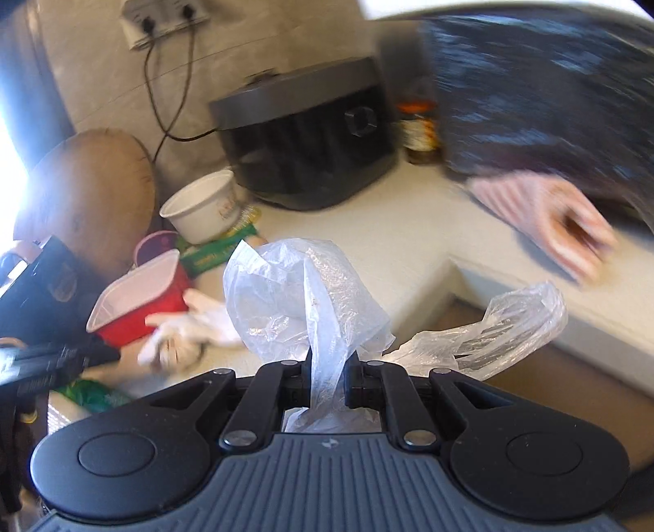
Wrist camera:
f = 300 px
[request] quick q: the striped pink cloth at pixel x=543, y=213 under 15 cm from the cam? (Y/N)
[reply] N.
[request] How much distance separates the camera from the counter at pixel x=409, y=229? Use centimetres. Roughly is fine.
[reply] 38 cm.
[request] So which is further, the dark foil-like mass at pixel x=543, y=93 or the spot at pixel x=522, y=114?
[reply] The spot at pixel x=522, y=114.
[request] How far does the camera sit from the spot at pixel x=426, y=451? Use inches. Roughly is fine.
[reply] 2 in.
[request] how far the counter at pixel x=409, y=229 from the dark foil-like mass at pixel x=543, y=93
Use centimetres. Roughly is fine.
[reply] 25 cm.
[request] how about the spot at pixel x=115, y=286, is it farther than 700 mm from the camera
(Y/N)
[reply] N.
